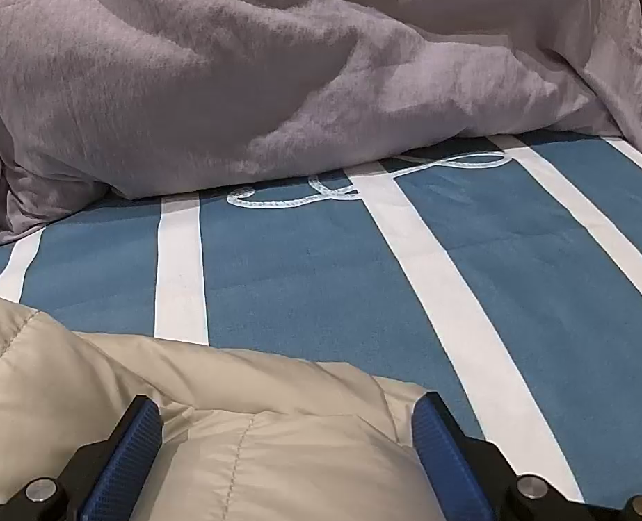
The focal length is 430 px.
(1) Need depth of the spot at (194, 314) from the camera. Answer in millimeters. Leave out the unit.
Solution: 215
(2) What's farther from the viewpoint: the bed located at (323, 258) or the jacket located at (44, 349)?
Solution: bed
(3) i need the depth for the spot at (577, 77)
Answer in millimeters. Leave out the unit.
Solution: 306
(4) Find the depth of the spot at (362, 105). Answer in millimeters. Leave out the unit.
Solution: 268
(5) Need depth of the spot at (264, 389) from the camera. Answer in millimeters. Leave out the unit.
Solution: 135
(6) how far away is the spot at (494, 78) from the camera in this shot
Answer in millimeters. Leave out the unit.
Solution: 284
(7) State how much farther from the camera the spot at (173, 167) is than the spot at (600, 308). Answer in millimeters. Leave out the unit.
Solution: 80
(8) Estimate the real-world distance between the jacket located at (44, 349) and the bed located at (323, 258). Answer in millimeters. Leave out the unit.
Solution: 158
